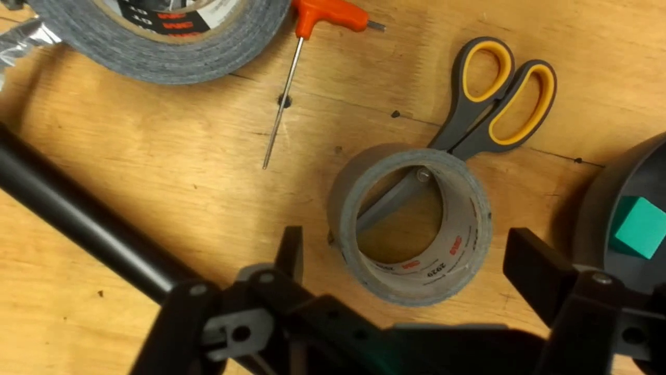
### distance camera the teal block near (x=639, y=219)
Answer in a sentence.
The camera sees the teal block near (x=639, y=219) at a depth of 268 mm.

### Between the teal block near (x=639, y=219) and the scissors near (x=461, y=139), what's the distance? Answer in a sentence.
The vector from the teal block near (x=639, y=219) to the scissors near (x=461, y=139) has a length of 136 mm.

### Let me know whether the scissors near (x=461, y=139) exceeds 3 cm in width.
yes

